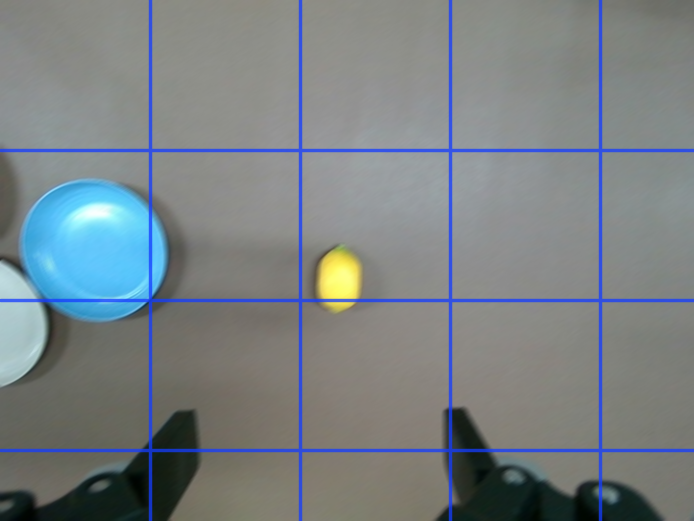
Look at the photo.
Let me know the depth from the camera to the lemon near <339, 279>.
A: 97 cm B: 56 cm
B
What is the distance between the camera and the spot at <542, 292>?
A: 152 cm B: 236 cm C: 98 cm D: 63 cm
D
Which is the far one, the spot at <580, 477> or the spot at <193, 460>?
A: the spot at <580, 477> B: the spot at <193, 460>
A
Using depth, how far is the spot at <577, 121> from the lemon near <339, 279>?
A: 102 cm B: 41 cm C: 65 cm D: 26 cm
B
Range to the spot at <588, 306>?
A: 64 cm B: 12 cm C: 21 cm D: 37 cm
A
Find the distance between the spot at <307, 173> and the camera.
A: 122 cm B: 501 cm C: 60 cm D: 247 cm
C
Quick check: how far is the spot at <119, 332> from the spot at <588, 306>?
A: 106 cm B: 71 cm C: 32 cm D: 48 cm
B
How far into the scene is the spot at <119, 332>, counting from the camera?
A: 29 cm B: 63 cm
B
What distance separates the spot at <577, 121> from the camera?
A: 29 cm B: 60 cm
B
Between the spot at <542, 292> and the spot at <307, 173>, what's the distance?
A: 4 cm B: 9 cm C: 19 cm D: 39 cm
D
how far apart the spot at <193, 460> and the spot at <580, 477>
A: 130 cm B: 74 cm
B
